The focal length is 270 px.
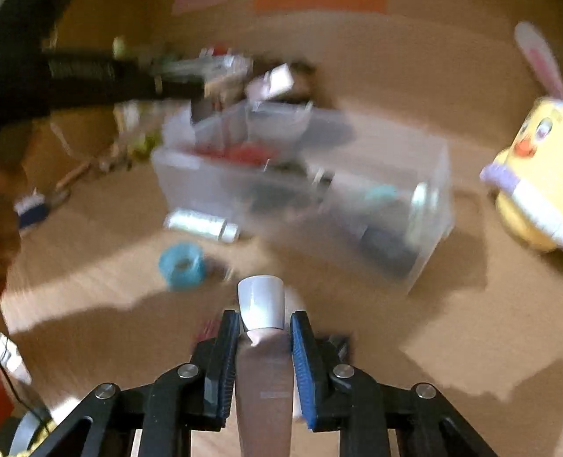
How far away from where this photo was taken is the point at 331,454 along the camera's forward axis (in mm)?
113

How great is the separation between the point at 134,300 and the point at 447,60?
45.7cm

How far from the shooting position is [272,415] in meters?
0.09

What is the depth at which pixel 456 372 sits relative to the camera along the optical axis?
142 mm

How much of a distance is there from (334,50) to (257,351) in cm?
40.1

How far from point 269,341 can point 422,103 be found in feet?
1.24

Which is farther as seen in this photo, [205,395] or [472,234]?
[472,234]

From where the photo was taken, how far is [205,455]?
0.11 meters

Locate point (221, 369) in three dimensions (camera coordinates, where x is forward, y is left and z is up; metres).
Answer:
(0.075, 0.018, -0.044)

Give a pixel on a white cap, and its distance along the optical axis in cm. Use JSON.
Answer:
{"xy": [262, 308], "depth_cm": 11.1}

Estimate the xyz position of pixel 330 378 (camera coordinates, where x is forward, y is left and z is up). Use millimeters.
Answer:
(74, -16, -46)

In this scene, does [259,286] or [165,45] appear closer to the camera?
[259,286]

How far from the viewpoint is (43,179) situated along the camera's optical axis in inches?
13.25

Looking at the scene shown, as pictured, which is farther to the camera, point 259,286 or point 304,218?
point 304,218

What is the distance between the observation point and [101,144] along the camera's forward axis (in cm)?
43.3

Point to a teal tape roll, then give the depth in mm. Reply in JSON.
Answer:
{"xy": [180, 269], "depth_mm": 205}

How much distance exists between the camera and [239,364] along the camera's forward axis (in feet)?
0.30

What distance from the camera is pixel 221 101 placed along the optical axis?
0.36m

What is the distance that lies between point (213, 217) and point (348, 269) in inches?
5.30
